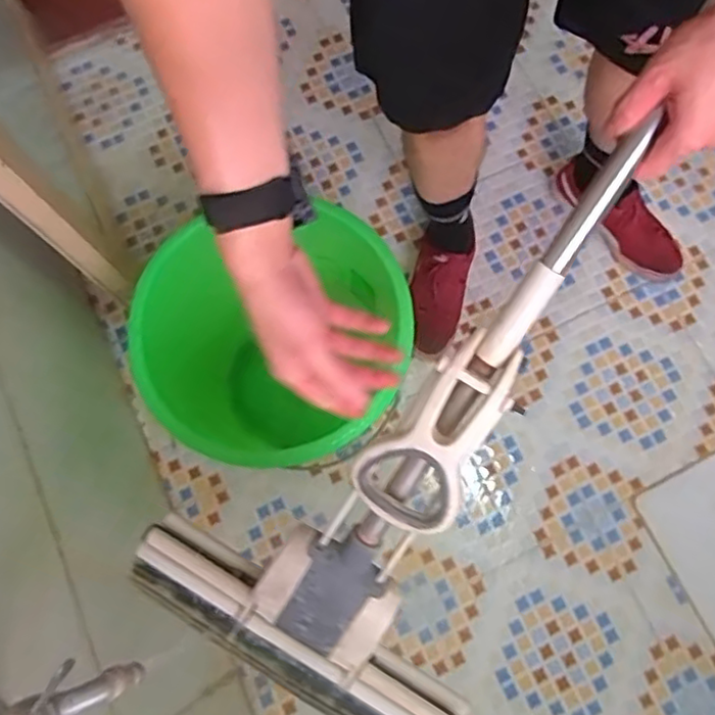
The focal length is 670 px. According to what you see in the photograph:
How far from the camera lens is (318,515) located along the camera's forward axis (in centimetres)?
105.8

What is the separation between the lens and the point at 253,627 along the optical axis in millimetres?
600

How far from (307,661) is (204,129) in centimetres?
44.8

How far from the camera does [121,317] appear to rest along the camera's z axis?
1.177 meters

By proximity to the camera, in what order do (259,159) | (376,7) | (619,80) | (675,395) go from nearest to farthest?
(259,159) → (376,7) → (619,80) → (675,395)

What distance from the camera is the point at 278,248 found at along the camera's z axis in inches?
18.08

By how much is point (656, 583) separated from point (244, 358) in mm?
747

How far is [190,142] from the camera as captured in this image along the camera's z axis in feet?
1.342

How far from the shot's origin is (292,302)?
46.3cm

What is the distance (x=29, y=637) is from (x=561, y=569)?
2.445 ft

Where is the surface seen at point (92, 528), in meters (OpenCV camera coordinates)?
(-0.391, 0.255, 1.034)

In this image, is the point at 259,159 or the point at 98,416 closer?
the point at 259,159

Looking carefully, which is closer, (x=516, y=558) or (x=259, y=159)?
(x=259, y=159)

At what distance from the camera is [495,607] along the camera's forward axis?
39.85 inches

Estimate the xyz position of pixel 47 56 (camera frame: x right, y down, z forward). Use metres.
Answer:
(-0.565, -0.556, 1.274)

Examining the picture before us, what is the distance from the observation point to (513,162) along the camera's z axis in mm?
1205

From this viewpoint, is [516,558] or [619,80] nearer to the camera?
[619,80]

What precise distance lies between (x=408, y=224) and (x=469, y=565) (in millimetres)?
580

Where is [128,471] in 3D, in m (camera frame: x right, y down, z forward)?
(-0.362, 0.182, 1.106)

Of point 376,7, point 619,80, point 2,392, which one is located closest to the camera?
point 376,7

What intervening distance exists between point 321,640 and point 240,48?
1.540ft

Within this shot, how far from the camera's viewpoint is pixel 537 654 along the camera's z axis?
3.249 ft

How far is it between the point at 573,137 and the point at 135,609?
3.542 ft
